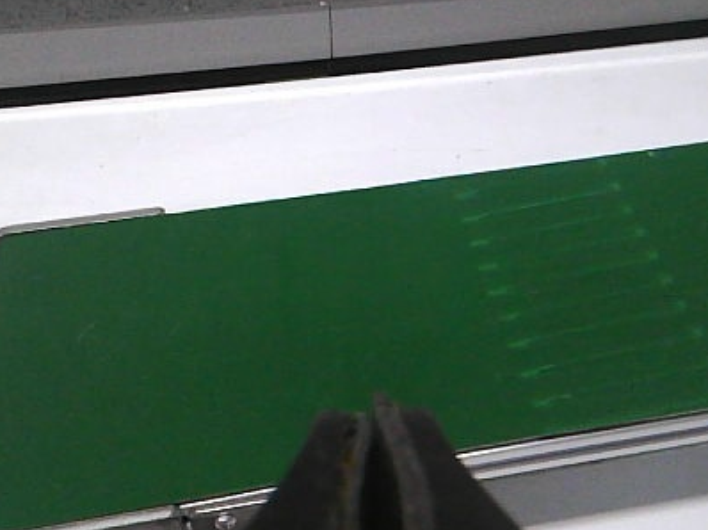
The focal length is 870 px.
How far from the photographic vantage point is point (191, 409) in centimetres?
34.0

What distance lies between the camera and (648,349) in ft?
1.17

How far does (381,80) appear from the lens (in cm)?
58.9

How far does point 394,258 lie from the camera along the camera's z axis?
1.281ft

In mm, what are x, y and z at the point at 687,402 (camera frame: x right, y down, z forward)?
(130, 54, 338)

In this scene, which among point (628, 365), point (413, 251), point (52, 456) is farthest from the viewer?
point (413, 251)

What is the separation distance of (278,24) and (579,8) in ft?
0.66

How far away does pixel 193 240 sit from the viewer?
15.72 inches

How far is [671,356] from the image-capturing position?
35.3 centimetres

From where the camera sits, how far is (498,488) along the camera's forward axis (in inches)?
13.60

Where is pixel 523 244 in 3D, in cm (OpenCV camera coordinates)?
(7.7, -0.9, 39.5)

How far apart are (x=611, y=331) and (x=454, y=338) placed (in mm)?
65

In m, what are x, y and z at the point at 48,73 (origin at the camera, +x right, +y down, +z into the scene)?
(-0.198, -0.124, 0.572)

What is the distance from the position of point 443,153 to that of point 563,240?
6.26 inches

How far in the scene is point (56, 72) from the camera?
57.1 cm

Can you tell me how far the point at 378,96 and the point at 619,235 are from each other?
0.756ft

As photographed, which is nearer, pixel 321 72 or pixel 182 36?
pixel 182 36

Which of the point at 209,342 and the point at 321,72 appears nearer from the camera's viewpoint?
the point at 209,342

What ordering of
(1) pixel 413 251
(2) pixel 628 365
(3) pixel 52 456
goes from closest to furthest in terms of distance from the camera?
(3) pixel 52 456
(2) pixel 628 365
(1) pixel 413 251

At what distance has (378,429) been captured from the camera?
11.2 cm

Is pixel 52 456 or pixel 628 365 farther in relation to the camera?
pixel 628 365

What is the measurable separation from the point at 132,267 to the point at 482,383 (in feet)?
0.53

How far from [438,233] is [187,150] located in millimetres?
211
